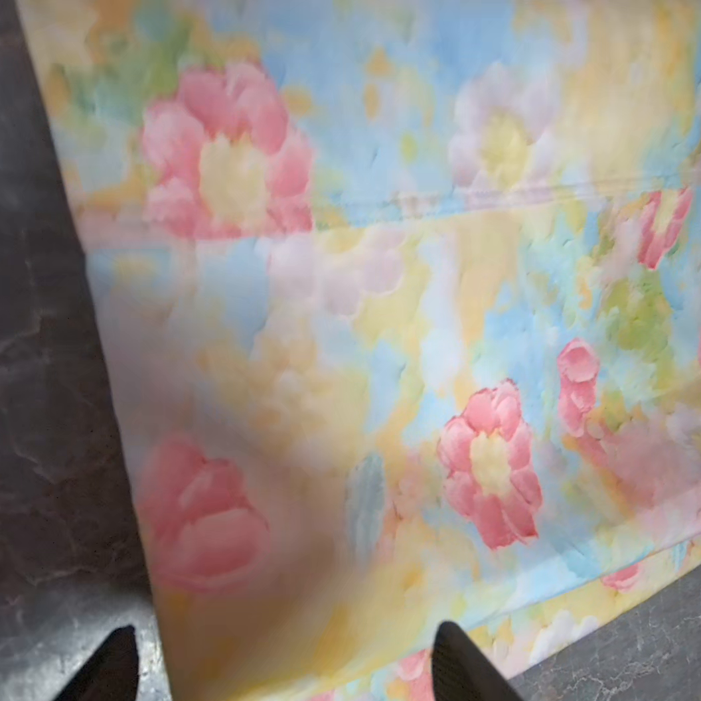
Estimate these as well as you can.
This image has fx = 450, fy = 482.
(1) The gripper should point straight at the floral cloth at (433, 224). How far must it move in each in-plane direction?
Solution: 0.048 m right, 0.069 m up
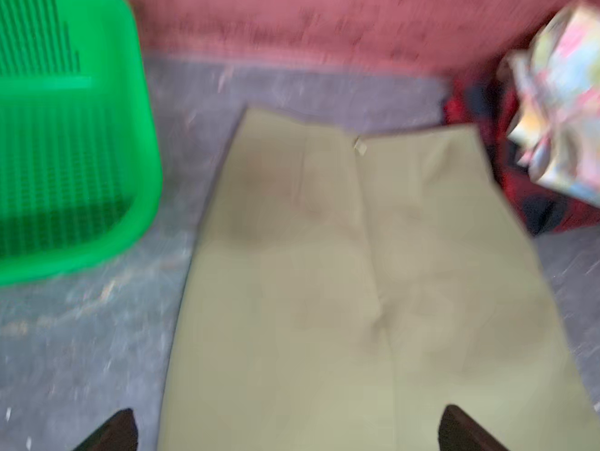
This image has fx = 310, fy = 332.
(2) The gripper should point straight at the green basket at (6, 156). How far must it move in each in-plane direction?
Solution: 0.281 m left, 0.026 m up
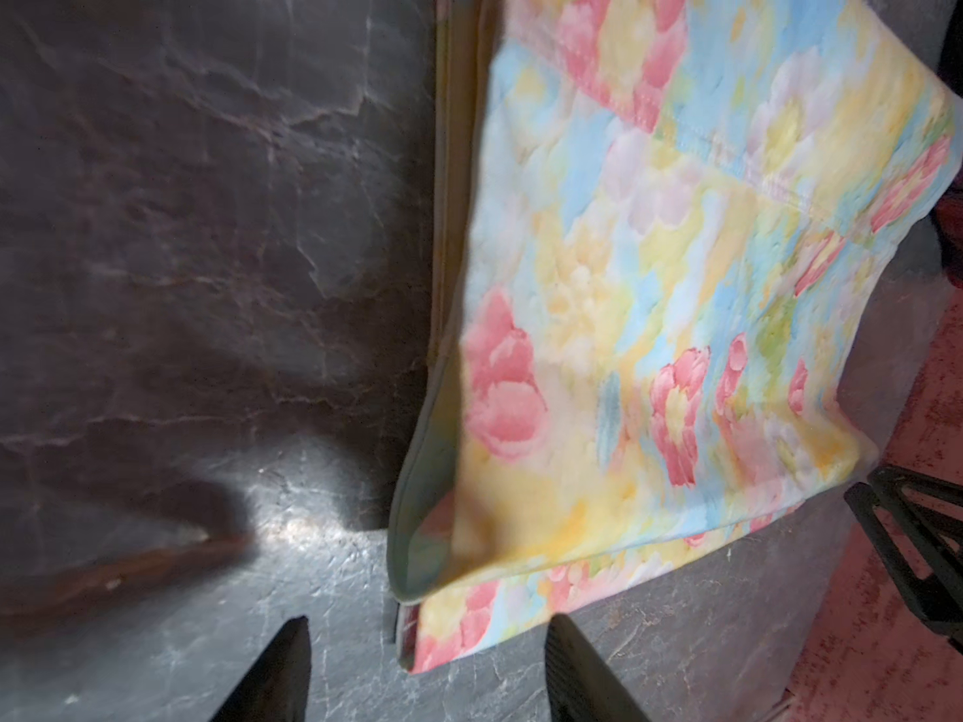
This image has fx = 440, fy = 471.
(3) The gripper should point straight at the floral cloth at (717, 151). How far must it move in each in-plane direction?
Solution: 0.090 m right, 0.088 m up
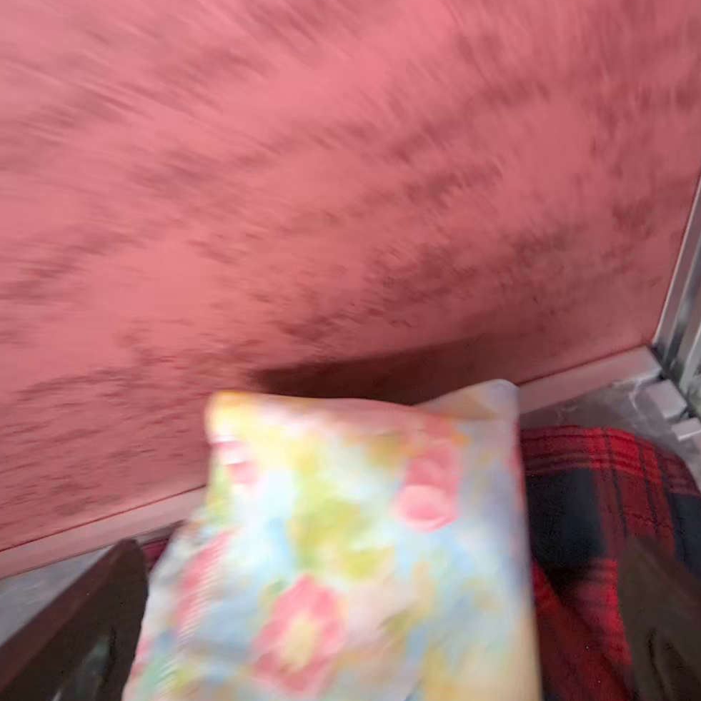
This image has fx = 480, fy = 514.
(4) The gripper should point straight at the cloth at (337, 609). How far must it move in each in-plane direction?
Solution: 0.015 m left, 0.125 m down
